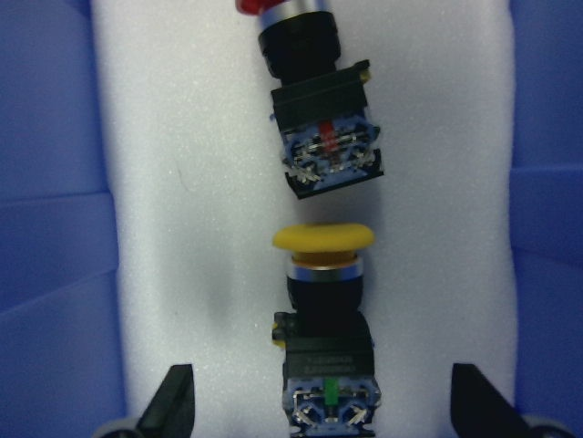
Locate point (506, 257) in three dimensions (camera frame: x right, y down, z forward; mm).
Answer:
(89, 16, 178)

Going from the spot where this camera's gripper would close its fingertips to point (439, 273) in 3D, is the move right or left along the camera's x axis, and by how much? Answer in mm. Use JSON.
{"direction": "right", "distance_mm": 49}

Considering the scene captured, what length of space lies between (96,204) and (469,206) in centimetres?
15.1

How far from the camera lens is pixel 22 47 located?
13.3 cm

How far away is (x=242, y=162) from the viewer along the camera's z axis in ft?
0.581

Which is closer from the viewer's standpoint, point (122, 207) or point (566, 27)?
point (566, 27)

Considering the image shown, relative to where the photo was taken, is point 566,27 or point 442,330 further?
point 442,330

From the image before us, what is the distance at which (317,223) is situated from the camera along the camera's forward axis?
17.7 centimetres

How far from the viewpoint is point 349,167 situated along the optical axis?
153mm

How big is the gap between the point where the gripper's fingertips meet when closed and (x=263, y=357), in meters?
0.035

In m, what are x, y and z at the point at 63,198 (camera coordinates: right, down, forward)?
(-0.080, -0.008, 0.146)

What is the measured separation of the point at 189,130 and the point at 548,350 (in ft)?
0.542

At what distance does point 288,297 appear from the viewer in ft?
0.598

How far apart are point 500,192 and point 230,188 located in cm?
11.2

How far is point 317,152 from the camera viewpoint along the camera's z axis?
15.2 centimetres

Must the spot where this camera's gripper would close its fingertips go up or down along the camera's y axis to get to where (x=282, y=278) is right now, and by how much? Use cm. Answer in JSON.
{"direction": "up", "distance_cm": 3.3}

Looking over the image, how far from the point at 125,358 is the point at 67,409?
0.040 m

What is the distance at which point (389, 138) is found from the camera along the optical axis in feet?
0.574

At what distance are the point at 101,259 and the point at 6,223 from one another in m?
0.052

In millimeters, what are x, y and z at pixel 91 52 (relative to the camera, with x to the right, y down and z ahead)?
(-83, -69, 173)

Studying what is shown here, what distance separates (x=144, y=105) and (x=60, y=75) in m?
0.032

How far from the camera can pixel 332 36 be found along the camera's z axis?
6.00 inches

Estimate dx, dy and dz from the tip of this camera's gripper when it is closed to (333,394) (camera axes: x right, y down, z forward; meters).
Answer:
(0.002, 0.007, -0.003)

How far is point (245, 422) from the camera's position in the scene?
0.611 ft

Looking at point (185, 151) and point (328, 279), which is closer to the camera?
point (328, 279)
